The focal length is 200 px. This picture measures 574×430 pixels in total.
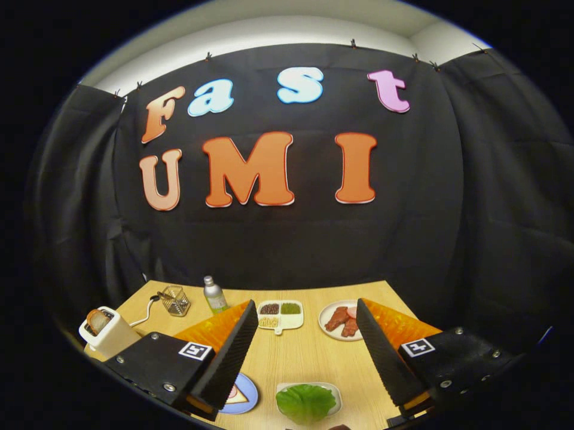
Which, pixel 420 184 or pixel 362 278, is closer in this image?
pixel 420 184

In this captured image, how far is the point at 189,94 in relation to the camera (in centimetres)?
65.6

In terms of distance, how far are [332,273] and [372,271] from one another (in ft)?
0.560

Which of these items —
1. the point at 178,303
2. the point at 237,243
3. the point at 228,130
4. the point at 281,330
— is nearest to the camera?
the point at 281,330

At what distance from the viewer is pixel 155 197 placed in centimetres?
81.8

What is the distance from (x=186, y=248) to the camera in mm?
854

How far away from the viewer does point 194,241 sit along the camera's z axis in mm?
833

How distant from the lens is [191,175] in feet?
2.444

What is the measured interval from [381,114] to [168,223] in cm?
106.6

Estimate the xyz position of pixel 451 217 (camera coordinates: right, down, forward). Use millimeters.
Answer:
(675, 1, 605)

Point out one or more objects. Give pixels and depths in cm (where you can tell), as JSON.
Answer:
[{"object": "white toaster", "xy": [109, 334]}, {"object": "round plate", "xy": [327, 325], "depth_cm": 46.4}, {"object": "blue plate", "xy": [252, 391]}, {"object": "small white tray", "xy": [337, 394]}, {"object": "green-labelled bottle", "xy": [213, 295], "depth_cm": 52.8}, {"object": "wire basket", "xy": [176, 300]}]

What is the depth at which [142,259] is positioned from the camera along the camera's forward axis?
0.956 m

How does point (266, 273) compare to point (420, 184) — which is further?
point (266, 273)

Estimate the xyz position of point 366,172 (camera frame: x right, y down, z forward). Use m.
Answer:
(0.277, -0.173, 0.635)

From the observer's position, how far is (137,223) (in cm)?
90.1

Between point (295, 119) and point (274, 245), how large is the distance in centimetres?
55.1

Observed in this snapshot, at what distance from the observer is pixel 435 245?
0.645m

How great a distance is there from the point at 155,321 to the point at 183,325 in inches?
5.10
